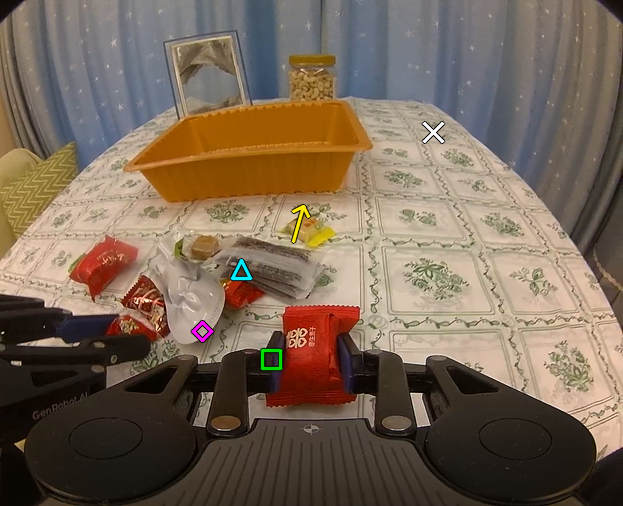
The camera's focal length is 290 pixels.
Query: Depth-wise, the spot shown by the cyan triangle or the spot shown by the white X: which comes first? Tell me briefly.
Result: The spot shown by the cyan triangle sits closer.
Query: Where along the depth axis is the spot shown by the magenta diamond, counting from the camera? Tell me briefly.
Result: 6.8 inches from the camera.
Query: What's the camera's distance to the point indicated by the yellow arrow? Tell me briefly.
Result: About 11.6 inches from the camera.
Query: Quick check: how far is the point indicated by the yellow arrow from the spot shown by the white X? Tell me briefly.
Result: Estimated: 13.8 inches.
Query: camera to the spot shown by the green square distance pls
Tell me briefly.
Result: It's 3.9 inches away.
